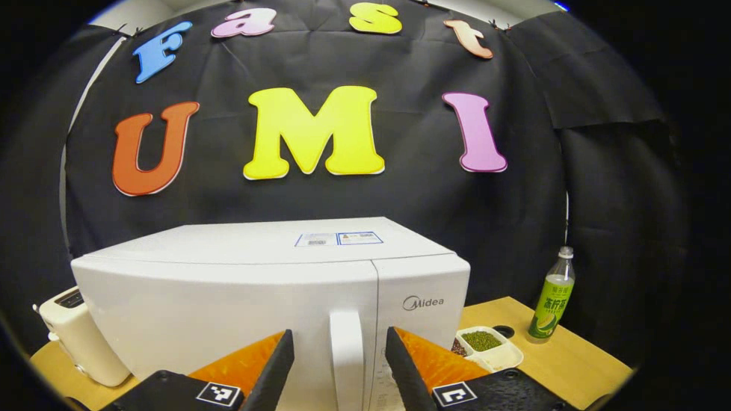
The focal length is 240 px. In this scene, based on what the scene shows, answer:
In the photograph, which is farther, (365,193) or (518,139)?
(518,139)

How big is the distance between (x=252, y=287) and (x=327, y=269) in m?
0.052

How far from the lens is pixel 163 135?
46.0cm

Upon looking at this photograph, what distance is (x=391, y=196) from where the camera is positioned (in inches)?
22.34

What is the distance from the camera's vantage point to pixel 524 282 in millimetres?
638

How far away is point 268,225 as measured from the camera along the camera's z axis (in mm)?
357

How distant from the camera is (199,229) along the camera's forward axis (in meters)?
0.317

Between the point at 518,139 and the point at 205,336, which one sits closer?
the point at 205,336

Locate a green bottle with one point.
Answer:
[551,295]

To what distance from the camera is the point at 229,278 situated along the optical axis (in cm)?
13.2

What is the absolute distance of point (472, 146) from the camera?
1.974 feet

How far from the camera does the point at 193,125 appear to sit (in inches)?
19.25

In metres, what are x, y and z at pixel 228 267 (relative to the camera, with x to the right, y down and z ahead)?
(-0.098, 0.049, 0.145)

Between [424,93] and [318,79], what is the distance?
298 millimetres

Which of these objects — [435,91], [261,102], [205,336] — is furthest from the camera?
[435,91]

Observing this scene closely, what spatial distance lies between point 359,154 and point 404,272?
46.1 cm

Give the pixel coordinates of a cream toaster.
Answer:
(81,335)

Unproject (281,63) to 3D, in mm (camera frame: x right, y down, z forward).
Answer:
(-226, -479, 549)

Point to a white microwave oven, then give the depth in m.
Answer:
(241, 309), 0.131 m

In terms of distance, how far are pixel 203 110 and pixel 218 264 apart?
593 millimetres
